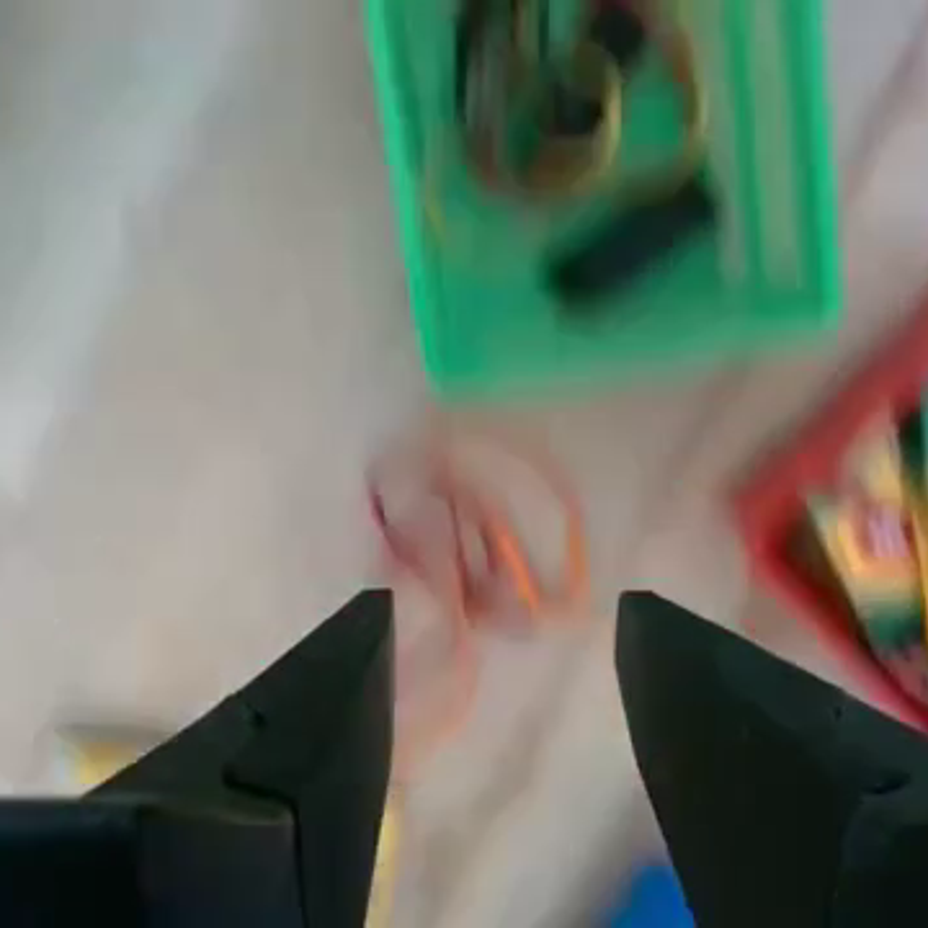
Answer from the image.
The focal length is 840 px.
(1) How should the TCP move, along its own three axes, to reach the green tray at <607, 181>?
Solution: Right 4.4 cm, then up 5.2 cm, then forward 17.8 cm
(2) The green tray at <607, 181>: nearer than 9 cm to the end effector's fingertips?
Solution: No
